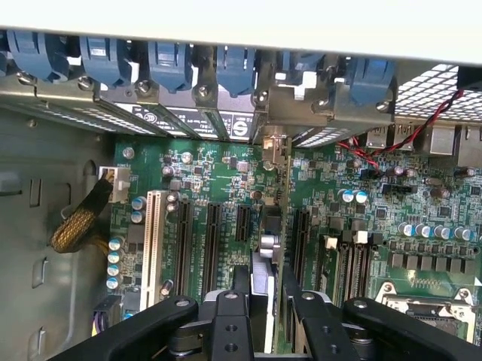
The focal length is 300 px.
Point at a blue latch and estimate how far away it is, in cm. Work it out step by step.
Position in the image: (169, 64)
Opposite edges: (150, 68), (189, 65)
Apparent size = √((189 - 150)² + (68 - 65)²) = 39 px
Physical size ≈ 1.2 cm
Depth = focal length · physical size / apparent size = 300 · 1.2 / 39 = 9.2 cm
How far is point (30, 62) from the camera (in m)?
0.089
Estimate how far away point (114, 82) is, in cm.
9.3
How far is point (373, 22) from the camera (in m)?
0.059
